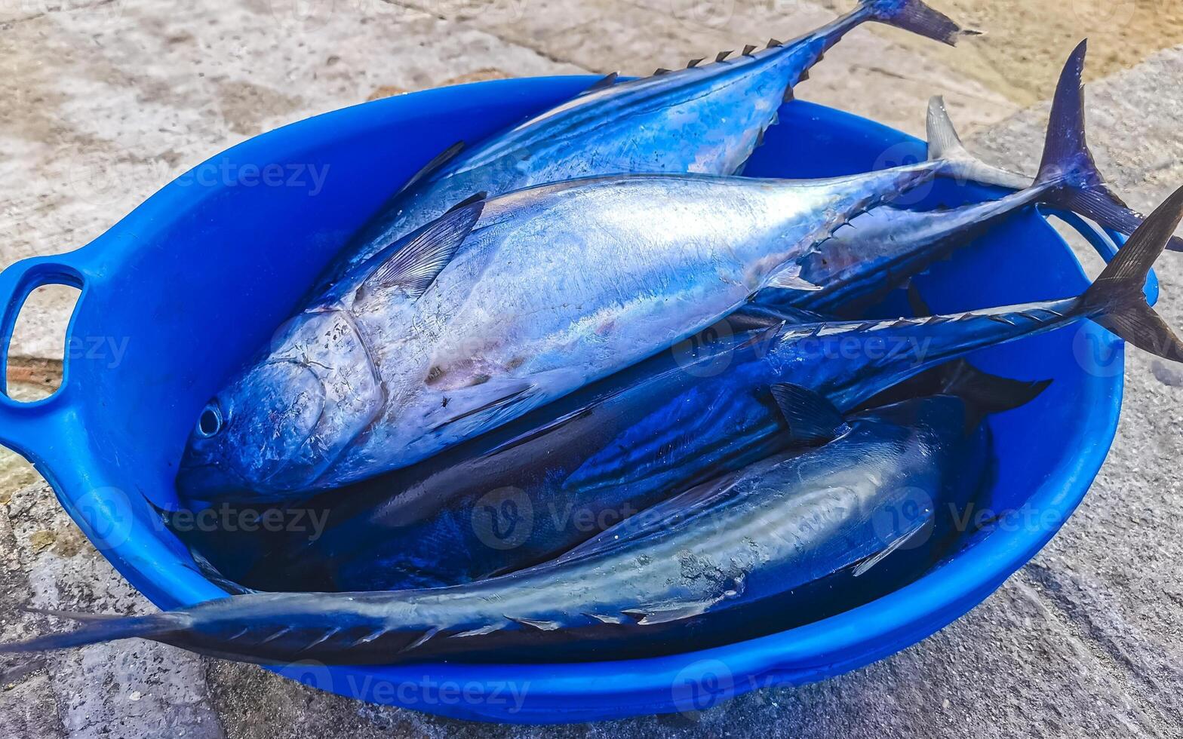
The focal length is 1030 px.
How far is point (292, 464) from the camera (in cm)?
61.5
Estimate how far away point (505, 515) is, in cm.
61.4
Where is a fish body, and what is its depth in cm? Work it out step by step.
Location: (647, 566)
Endpoints: (66, 645), (974, 489)
Span in the image = sqrt((974 - 66)^2 + (645 - 489)^2) = 921 px
True span: about 50.0 cm
Distance from the camera = focal length * true span / span in the image = 1030 * 50.0 / 921 = 55.9 cm
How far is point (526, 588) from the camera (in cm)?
52.5
